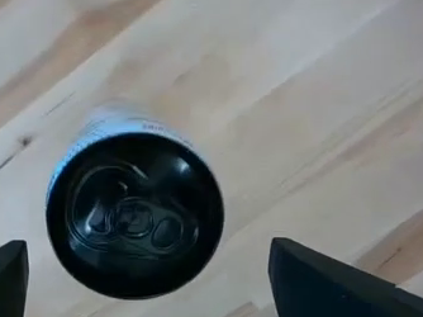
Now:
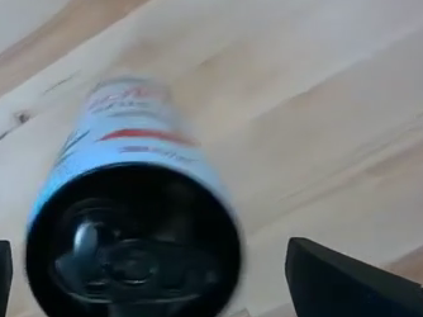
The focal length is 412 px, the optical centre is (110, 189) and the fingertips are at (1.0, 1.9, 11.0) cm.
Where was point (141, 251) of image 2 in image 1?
[141, 207]
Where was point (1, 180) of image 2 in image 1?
[10, 201]
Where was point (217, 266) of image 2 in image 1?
[202, 225]
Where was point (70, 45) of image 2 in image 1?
[61, 74]
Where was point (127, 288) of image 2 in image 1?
[130, 240]
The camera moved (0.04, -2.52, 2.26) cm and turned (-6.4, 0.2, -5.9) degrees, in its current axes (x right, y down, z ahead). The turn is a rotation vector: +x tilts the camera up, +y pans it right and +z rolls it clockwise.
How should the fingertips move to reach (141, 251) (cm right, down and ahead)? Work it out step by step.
In image 1: (141, 207)
Lens distortion: small
Without the rotation = (141, 207) rotated by (6.4, -0.2, 5.9) degrees = (140, 164)
Disparity in y = 164 - 251 = -87 px
Pixels from centre = 164 - 189 = -25 px
Depth = (focal length · move down - pixels from centre · move ahead) / disparity = (412 · (-2.52) - (-25) · 2.26) / (-87) = (-1038.24 - (-56.5)) / (-87) = -981.74 / (-87) = 11.3 cm
Right of the camera = (x - centre x) · depth / focal length = (141 - 110) · 11.3 / 412 = 0.9 cm
Down from the camera = (y - centre y) · depth / focal length = (251 - 189) · 11.3 / 412 = 1.7 cm
Offset = (right, down, depth) - fingertips = (0.9, 1.7, 11.3) - (1.0, 1.9, 11.0) = (-0.1, -0.2, 0.3) cm
If I closed now, would that point be between the fingertips? yes
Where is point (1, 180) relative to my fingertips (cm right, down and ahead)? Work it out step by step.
In image 1: (10, 201)
Lens distortion: small
Without the rotation = (10, 201) rotated by (6.4, -0.2, 5.9) degrees = (10, 144)
Disparity in y = 144 - 180 = -36 px
Pixels from centre = 144 - 189 = -45 px
Depth = (focal length · move down - pixels from centre · move ahead) / disparity = (412 · (-2.52) - (-45) · 2.26) / (-36) = (-1038.24 - (-101.7)) / (-36) = -936.54 / (-36) = 26.0 cm
Right of the camera = (x - centre x) · depth / focal length = (1 - 110) · 26.0 / 412 = -6.9 cm
Down from the camera = (y - centre y) · depth / focal length = (180 - 189) · 26.0 / 412 = -0.6 cm
Offset = (right, down, depth) - fingertips = (-6.9, -0.6, 26.0) - (1.0, 1.9, 11.0) = (-7.9, -2.5, 15.0) cm
If I closed now, would that point be between the fingertips? no
